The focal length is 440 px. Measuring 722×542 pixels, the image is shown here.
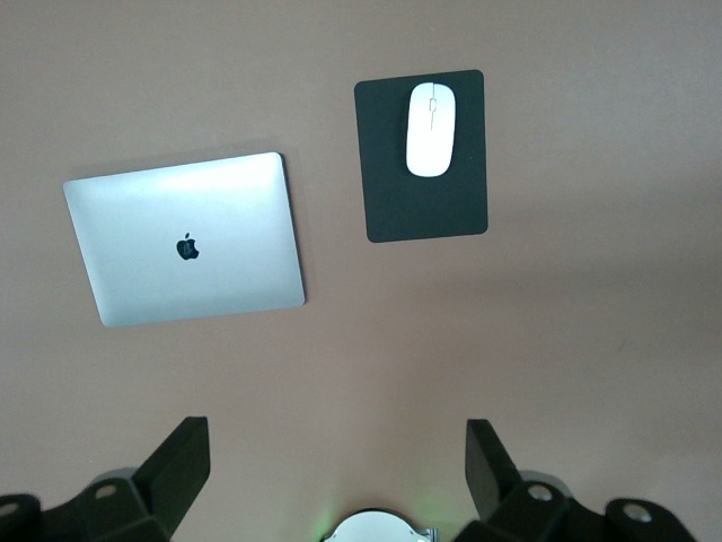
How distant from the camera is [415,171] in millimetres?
563

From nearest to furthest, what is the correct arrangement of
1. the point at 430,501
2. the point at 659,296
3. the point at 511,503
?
the point at 511,503 < the point at 659,296 < the point at 430,501

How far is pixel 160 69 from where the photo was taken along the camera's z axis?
55.6 centimetres

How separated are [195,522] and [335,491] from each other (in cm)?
24.5

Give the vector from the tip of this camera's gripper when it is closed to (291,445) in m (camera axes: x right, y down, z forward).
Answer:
(-0.104, 0.204, 0.521)

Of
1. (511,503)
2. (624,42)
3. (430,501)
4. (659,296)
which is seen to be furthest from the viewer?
(430,501)

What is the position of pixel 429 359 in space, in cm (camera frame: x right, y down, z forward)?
(9.5, 12.3, 64.4)

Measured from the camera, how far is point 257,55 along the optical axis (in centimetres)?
55.0

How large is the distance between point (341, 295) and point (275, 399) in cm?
19.5

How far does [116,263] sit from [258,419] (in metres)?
0.310

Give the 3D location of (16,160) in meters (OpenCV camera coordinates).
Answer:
(-0.473, -0.156, 0.589)

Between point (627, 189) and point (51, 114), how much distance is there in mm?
771

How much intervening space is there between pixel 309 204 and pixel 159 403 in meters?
0.389

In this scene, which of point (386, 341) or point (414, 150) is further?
point (386, 341)

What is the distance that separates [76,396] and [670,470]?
0.934 meters

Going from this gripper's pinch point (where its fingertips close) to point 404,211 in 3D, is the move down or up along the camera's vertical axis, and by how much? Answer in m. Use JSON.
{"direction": "up", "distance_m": 0.149}

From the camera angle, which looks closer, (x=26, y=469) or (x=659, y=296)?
(x=659, y=296)

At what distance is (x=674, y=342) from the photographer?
0.627 metres

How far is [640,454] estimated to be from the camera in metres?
0.672

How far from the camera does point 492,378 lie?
649mm

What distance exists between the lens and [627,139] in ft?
1.844

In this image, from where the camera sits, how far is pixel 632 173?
1.877 ft

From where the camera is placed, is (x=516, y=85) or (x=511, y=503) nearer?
(x=511, y=503)

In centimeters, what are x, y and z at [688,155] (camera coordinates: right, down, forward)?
(42.3, -15.7, 56.5)

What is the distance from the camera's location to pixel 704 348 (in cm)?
62.8

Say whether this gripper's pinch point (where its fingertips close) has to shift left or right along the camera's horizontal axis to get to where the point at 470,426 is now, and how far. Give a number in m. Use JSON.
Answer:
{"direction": "right", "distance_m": 0.046}

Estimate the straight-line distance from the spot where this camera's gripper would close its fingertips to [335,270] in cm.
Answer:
45.7
